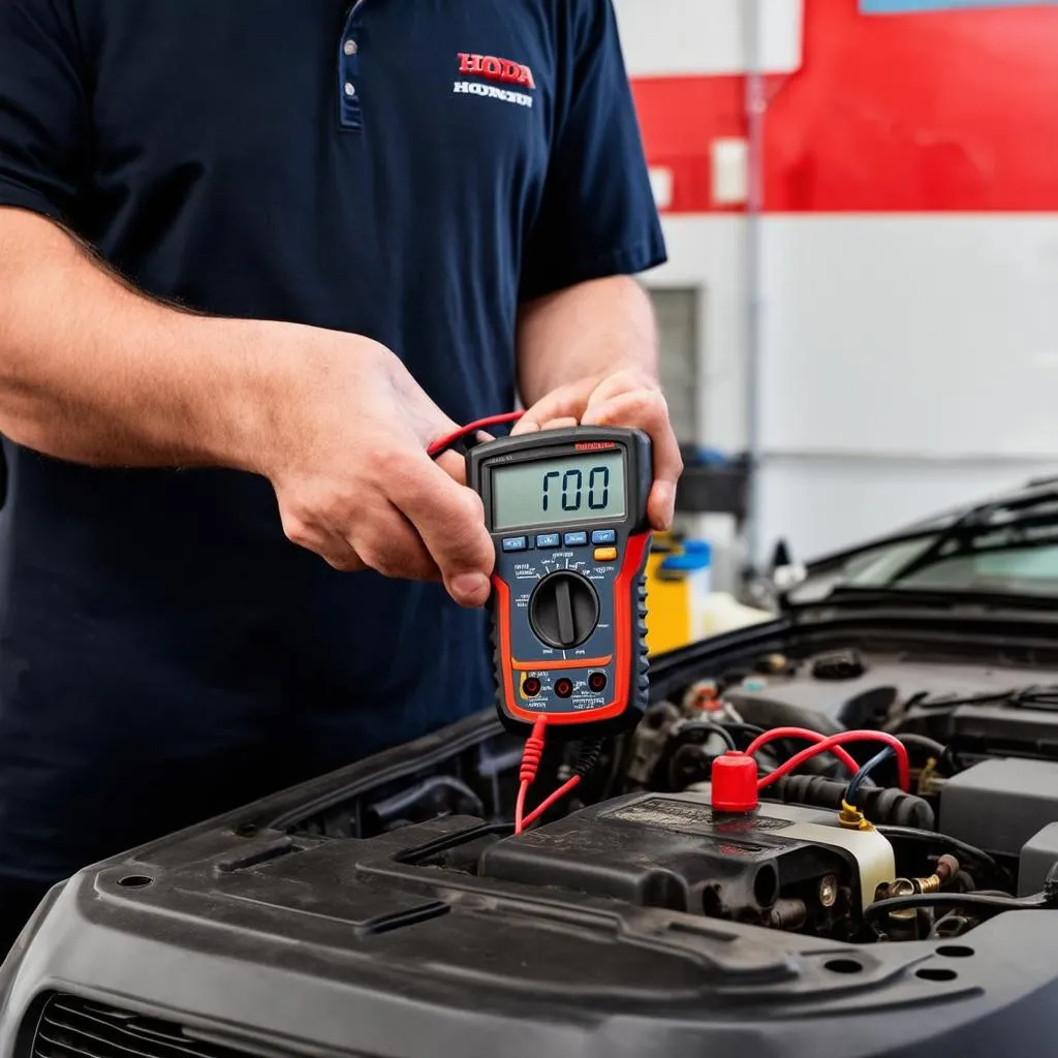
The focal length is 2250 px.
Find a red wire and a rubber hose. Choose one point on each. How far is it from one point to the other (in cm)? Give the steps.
Red wire: pixel (838, 742), depth ≈ 150.1 cm
Rubber hose: pixel (868, 799), depth ≈ 155.7 cm
Difference in the image plane ≈ 5.3 cm
Depth difference = 155.7 - 150.1 = 5.6 cm
Straight-line distance = sqrt(difference in the image plane^2 + depth difference^2) = sqrt(5.3^2 + 5.6^2) = 7.7 cm
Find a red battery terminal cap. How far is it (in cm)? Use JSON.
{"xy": [735, 782], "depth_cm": 144.6}
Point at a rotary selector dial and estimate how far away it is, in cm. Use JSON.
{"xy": [563, 610], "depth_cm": 148.8}
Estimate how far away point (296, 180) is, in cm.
167.8
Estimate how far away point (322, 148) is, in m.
1.69
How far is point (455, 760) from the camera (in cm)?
174.5
